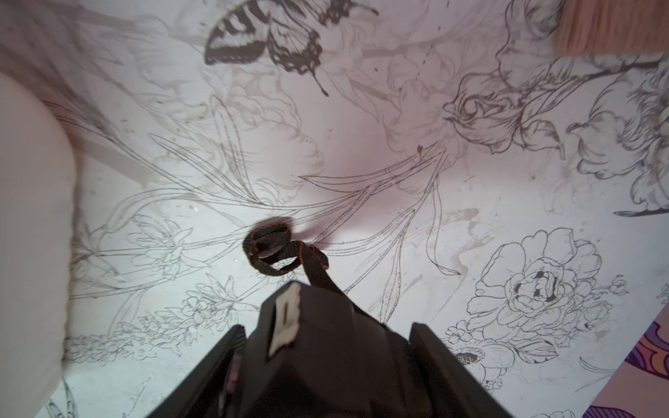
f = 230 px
Measured from the camera, is the spot at [401, 396] farther than the spot at [130, 199]? (Y/N) N
closest to cam between the spot at [133, 374] and the spot at [370, 78]? Tell me briefly. Should be the spot at [370, 78].
What is the distance between the camera and the spot at [304, 122]? In inches, please. Tell me briefly. Around 5.4 in.
Could you estimate how far the spot at [304, 199] is from the camera? In inches, please. Tell me briefly. The spot at [304, 199] sits about 6.0 in away.
